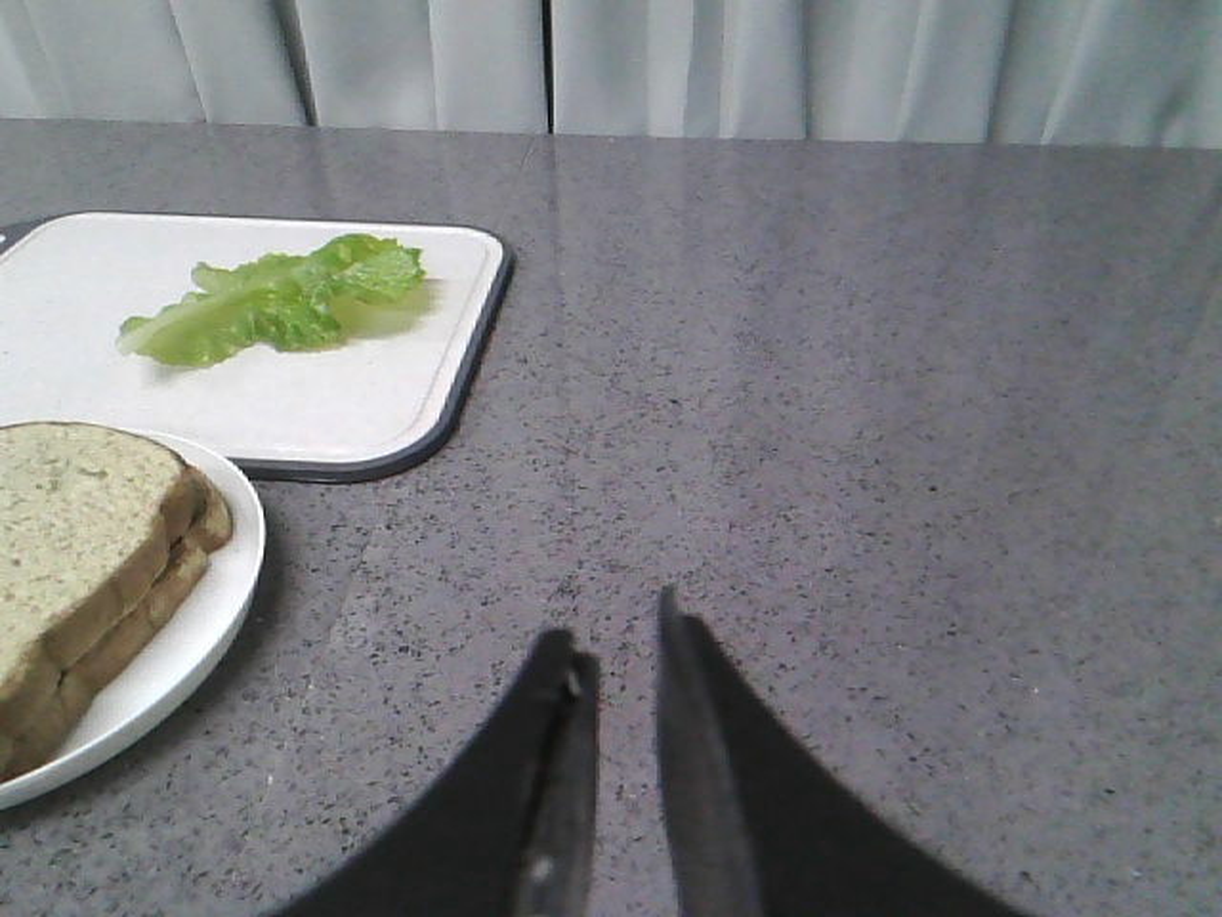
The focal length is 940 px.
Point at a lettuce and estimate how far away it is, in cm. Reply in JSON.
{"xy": [333, 295], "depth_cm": 49.5}
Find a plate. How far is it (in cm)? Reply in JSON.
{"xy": [172, 667], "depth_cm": 32.5}
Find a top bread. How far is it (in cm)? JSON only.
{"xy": [111, 524], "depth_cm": 33.7}
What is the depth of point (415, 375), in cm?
46.9
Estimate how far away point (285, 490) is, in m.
0.41
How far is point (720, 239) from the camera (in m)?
0.60
